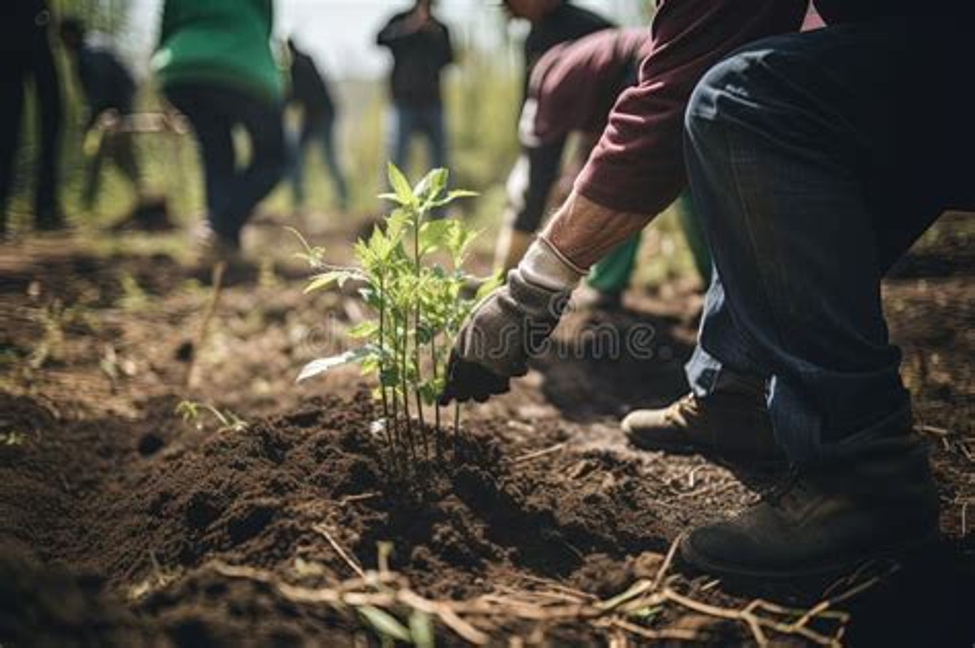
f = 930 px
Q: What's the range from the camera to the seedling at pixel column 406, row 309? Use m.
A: Looks like 1.062 meters.
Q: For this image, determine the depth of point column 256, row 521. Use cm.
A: Approximately 100.2 centimeters.
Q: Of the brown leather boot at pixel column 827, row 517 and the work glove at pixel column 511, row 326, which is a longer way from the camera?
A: The work glove is further away.
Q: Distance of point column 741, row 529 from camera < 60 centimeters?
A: nope
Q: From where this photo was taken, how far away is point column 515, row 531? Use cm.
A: 105.7 centimeters or so.
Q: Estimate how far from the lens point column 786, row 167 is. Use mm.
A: Close to 952 millimeters.
